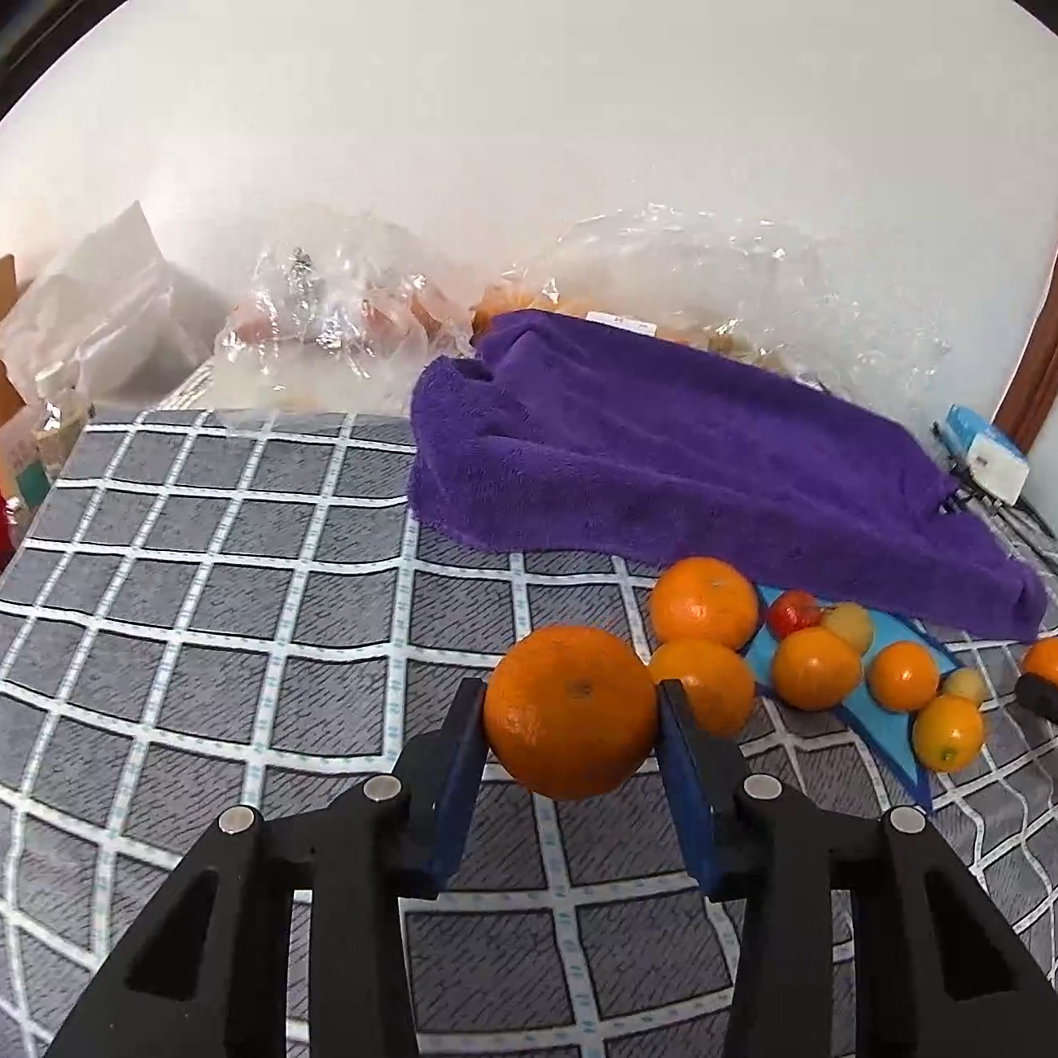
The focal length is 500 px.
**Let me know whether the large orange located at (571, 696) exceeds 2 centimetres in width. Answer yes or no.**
Yes.

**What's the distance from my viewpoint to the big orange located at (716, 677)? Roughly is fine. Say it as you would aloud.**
Fourteen centimetres.

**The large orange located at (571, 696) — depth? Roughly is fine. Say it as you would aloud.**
Ten centimetres.

